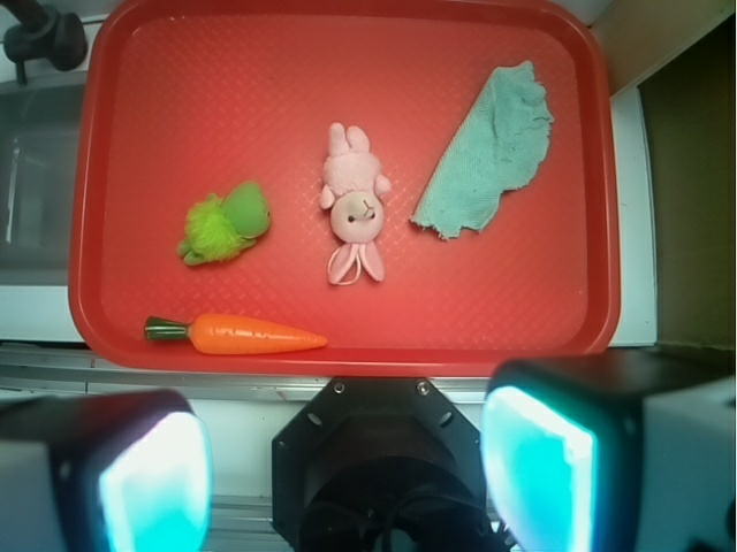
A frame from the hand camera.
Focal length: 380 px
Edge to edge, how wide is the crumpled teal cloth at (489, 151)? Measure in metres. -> 0.068 meters
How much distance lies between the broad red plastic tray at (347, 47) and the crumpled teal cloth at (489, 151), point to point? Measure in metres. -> 0.141 meters
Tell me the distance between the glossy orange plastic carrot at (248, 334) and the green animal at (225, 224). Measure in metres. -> 0.075 meters
